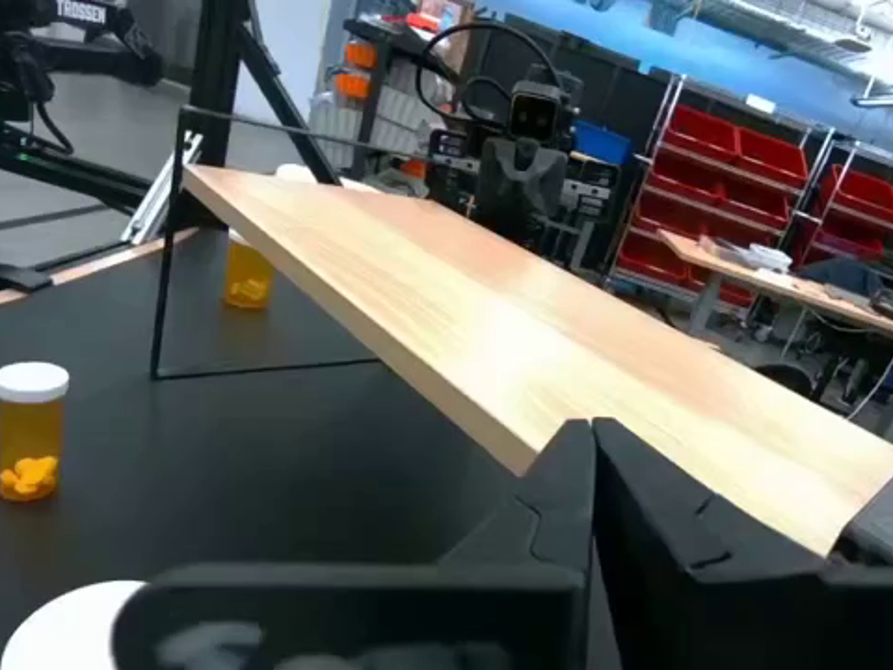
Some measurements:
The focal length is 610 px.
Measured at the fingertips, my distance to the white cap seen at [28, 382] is 28 cm.
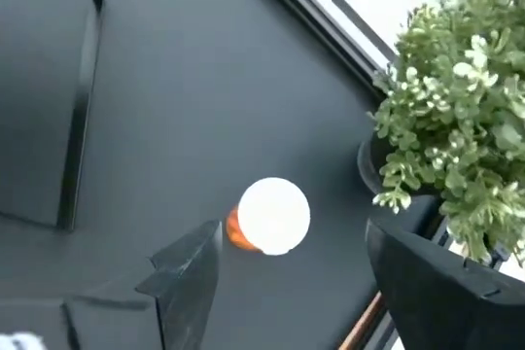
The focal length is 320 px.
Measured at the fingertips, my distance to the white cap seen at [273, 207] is 8 cm.
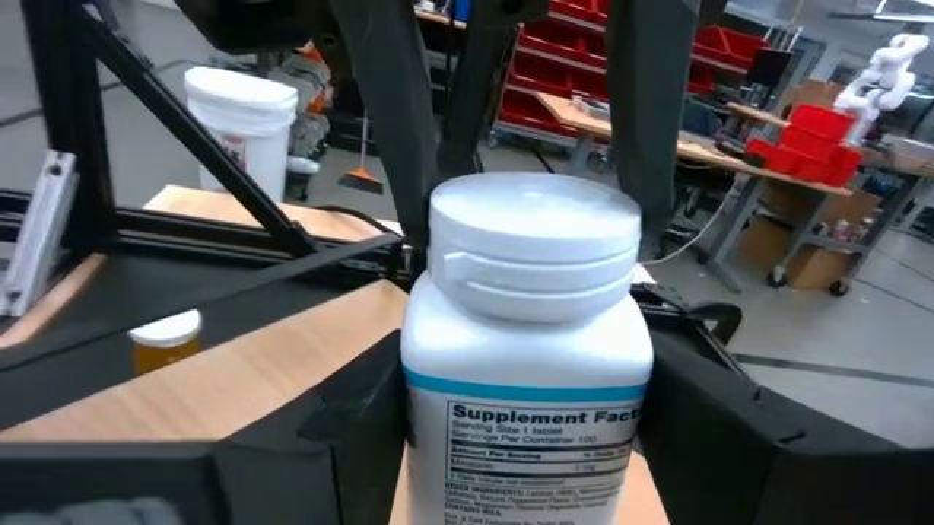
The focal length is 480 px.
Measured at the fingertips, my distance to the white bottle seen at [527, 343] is 3 cm.
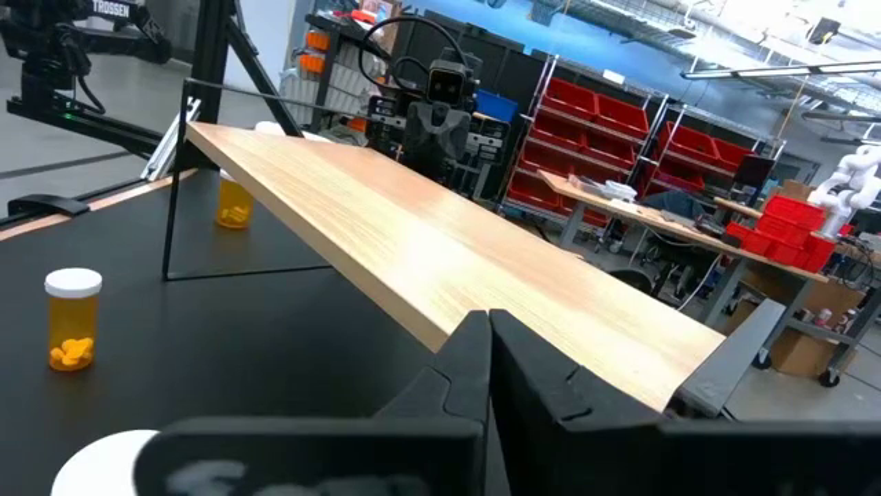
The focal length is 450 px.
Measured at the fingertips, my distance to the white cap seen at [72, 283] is 28 cm.
